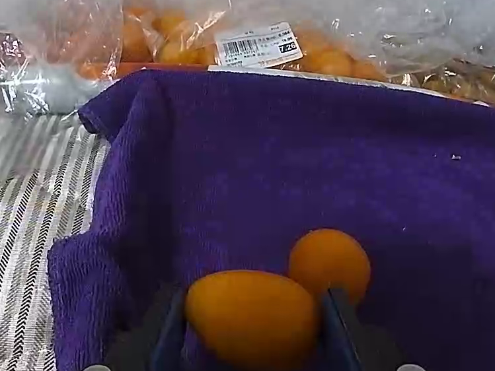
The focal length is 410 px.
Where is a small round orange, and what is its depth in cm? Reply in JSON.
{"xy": [328, 265], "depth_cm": 14.2}
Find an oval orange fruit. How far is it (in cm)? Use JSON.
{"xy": [252, 331], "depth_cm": 10.3}
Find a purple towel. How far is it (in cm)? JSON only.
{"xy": [391, 185], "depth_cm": 21.9}
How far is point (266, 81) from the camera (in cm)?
22.4
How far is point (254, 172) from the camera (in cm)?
21.0
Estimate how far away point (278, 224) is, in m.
0.187
